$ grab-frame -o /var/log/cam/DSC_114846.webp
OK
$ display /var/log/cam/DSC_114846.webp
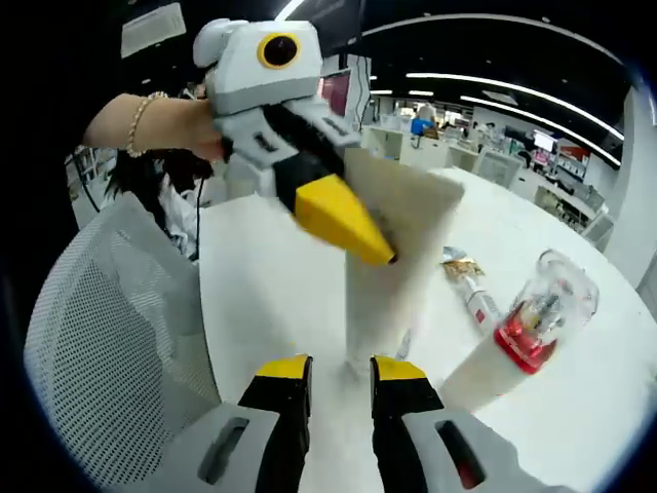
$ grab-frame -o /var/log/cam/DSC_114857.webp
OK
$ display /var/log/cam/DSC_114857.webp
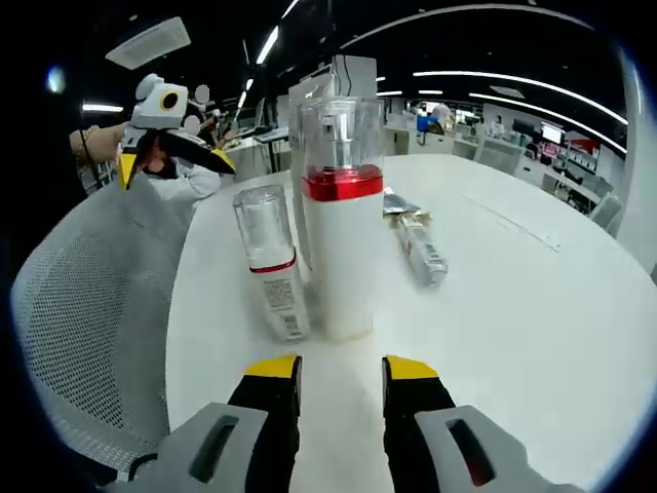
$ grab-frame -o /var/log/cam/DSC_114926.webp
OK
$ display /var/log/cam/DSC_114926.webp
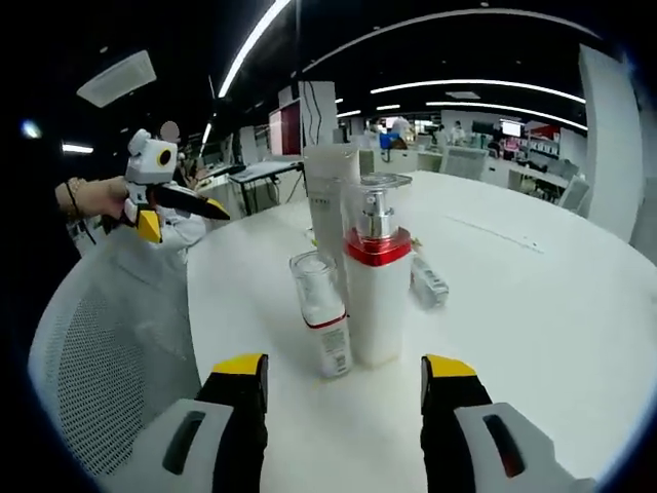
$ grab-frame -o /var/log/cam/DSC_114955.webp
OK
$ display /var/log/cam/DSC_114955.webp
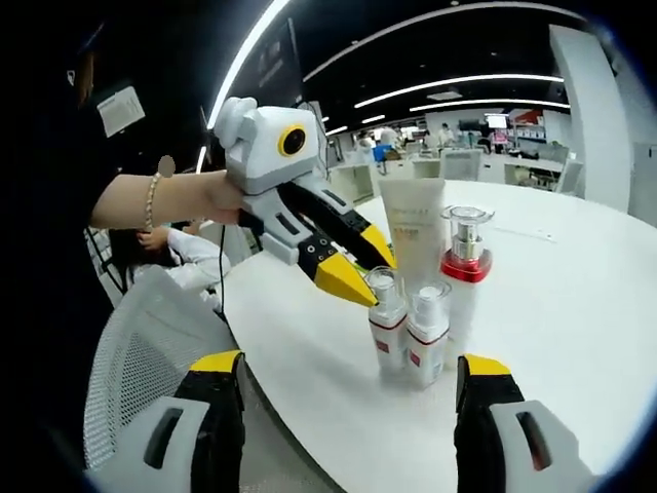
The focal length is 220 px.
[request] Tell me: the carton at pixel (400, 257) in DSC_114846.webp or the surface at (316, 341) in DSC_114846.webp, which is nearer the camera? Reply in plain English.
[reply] The carton at pixel (400, 257) in DSC_114846.webp is nearer.
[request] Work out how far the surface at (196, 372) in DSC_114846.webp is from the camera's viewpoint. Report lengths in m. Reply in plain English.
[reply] Roughly 0.171 meters from the viewpoint.
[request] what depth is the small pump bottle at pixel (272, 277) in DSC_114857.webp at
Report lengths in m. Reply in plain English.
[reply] Somewhere near 0.123 meters.
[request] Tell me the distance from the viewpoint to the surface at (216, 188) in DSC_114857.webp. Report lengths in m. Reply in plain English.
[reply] Looks like 0.548 meters.
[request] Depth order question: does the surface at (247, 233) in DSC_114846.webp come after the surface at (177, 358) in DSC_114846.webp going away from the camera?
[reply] yes
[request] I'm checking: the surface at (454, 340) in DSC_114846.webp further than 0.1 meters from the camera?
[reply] yes
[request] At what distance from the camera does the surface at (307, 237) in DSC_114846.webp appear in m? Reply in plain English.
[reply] Somewhere near 0.377 meters.
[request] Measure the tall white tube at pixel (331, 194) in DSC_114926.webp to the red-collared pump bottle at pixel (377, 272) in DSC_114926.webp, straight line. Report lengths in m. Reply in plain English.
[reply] Close to 0.071 meters.
